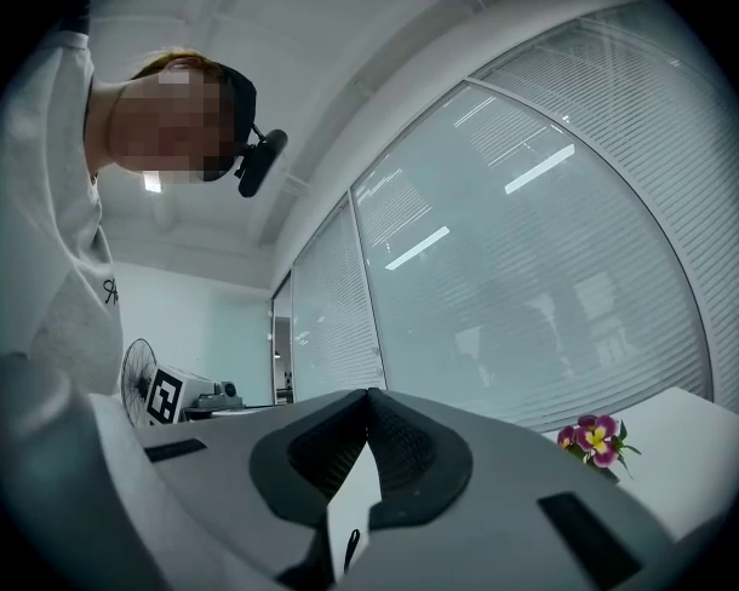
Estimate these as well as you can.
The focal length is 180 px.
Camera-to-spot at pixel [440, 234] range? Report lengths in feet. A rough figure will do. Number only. 2
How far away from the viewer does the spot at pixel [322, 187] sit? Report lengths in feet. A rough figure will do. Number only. 6
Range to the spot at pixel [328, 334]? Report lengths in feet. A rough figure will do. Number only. 4
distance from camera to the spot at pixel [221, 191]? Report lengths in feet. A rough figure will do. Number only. 6
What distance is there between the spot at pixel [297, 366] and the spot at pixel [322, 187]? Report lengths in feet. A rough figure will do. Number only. 6
